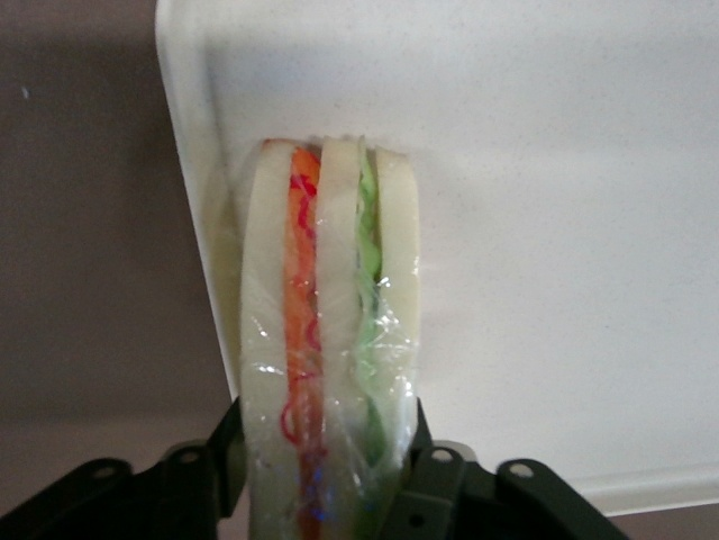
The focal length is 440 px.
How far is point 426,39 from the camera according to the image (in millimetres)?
131

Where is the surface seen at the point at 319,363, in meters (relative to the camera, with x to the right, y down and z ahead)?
(-0.010, 0.021, 0.106)

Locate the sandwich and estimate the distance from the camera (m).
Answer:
[325, 336], 0.108 m

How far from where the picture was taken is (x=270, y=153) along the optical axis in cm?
13.6

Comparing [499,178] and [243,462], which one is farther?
[499,178]

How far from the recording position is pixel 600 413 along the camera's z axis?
0.717ft

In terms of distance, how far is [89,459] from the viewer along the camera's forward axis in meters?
0.197

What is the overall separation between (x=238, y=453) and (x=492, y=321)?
0.367 ft

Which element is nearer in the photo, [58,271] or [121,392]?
[58,271]

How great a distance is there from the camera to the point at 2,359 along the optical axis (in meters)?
0.168

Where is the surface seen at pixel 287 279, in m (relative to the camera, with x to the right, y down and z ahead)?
(-0.020, 0.001, 0.113)

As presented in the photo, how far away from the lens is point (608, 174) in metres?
0.159

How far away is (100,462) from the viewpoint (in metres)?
0.109

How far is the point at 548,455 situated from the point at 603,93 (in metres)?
0.177

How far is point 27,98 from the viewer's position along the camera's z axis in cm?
12.8

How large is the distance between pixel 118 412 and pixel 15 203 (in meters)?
0.094

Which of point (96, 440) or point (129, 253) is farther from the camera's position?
point (96, 440)
